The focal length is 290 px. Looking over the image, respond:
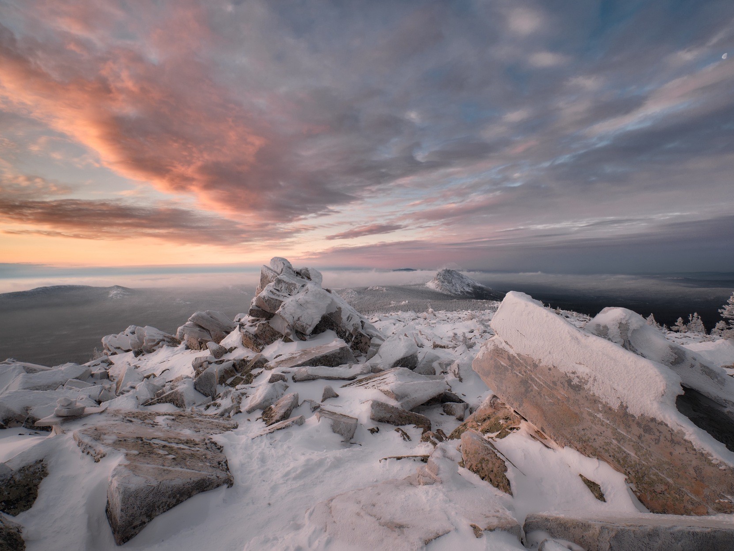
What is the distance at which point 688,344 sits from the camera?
15091 mm

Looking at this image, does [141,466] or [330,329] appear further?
[330,329]

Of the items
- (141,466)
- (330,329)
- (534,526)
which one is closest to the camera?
(534,526)

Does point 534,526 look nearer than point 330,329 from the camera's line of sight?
Yes

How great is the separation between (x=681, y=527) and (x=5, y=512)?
9.27 m

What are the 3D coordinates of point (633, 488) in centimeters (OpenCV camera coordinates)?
(435, 353, 481)

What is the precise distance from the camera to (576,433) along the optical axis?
5.51m

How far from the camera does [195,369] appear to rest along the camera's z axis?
39.6 feet

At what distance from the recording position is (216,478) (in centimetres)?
528

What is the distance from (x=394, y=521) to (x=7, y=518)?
557 centimetres

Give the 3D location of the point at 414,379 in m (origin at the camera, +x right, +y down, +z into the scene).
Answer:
(1.47, 3.38, 9.12)

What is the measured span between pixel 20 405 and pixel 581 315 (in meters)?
39.2

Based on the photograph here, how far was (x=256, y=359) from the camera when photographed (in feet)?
39.6

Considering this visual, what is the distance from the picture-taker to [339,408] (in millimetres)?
8410

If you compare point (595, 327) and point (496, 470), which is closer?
point (496, 470)

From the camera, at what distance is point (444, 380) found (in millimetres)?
9264

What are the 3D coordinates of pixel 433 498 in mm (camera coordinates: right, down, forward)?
(1025, 3581, 4557)

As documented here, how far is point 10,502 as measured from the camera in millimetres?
4287

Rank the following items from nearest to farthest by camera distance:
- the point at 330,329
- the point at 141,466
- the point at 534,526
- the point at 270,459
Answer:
the point at 534,526, the point at 141,466, the point at 270,459, the point at 330,329

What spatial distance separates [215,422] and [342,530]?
5.71 meters

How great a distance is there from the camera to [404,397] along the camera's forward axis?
8262 millimetres

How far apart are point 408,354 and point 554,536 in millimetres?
7631

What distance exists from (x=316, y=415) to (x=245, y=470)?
2.18 metres
